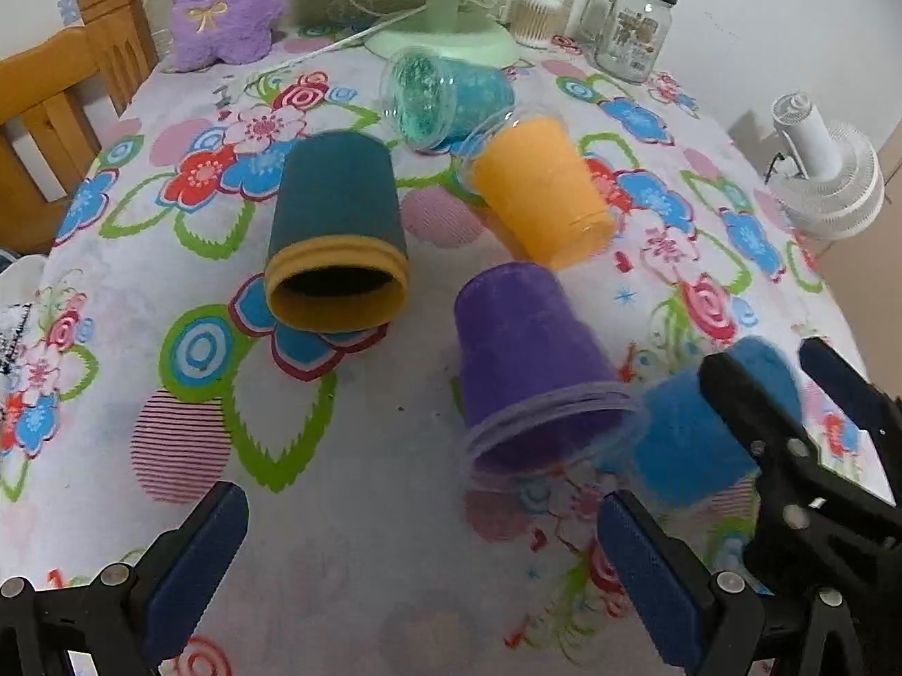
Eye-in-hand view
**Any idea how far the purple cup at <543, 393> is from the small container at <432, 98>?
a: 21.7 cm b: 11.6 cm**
a: 21.7 cm

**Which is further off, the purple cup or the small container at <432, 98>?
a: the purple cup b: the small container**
b: the small container

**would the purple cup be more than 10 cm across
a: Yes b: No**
b: No

